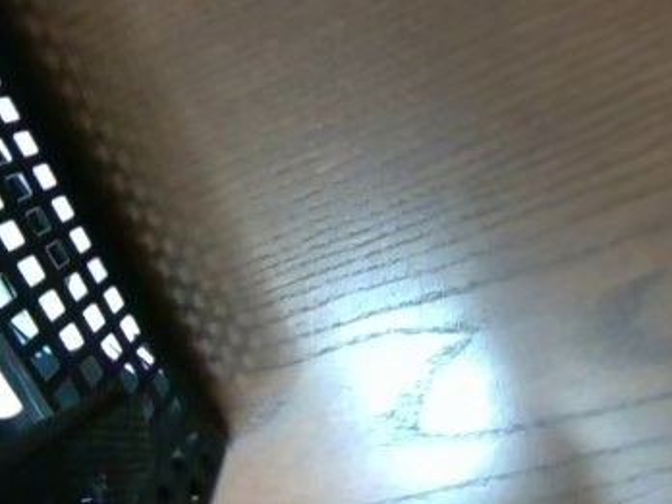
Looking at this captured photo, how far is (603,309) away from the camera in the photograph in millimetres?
236

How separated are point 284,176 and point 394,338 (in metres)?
0.08

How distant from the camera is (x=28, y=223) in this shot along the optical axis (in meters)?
0.21

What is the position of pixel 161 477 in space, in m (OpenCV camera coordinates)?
(-0.057, 0.076, 0.226)

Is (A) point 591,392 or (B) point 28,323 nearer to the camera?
(B) point 28,323

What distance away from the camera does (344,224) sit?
242mm

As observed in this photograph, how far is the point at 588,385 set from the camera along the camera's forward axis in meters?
0.25

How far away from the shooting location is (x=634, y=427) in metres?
0.25

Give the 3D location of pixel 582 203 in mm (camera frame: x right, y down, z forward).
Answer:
(92, -18, 222)

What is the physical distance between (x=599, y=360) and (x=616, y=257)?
45 mm

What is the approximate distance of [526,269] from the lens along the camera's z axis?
23.5cm

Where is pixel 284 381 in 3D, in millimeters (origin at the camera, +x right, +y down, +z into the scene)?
(-20, 54, 271)

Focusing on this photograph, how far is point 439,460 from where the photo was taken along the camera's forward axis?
0.894 feet

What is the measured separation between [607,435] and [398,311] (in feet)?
0.34

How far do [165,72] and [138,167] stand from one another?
3.8cm

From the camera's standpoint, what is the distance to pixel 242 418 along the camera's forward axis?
0.921ft

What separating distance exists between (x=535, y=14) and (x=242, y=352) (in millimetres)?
175

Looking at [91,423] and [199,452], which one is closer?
[91,423]

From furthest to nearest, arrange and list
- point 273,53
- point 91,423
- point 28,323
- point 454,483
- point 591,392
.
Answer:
1. point 454,483
2. point 591,392
3. point 273,53
4. point 28,323
5. point 91,423

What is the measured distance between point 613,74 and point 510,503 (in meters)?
0.19

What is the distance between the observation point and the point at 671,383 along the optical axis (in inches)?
9.51

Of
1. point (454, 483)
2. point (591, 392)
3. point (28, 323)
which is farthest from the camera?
point (454, 483)

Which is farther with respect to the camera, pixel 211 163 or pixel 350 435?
pixel 350 435
